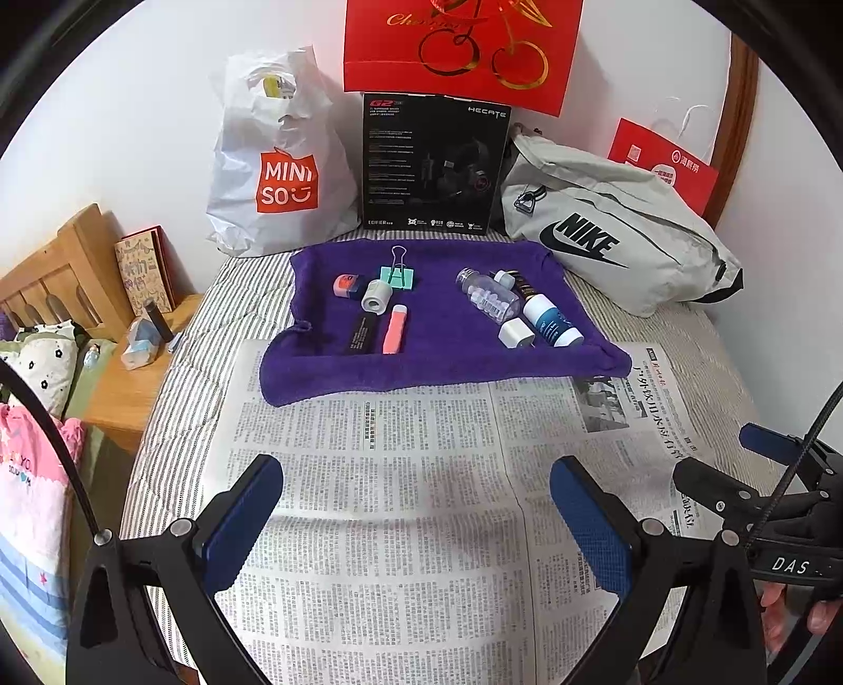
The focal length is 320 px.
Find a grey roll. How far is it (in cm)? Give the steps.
Position in the image: (375, 297)
Endpoints: (371, 312), (383, 281)
Apparent span = √((383 − 371)² + (312 − 281)²) = 33 px
True span ≈ 3.8 cm
Depth = focal length × true span ÷ apparent span = 320 × 3.8 ÷ 33 = 36.8 cm
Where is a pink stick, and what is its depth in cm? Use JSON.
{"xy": [394, 329], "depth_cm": 34.4}
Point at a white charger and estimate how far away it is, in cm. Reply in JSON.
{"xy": [513, 333], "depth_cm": 33.4}
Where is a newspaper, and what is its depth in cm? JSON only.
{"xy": [400, 474], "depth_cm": 26.1}
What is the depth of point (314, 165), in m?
0.333
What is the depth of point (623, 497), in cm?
24.4
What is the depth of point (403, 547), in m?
0.216
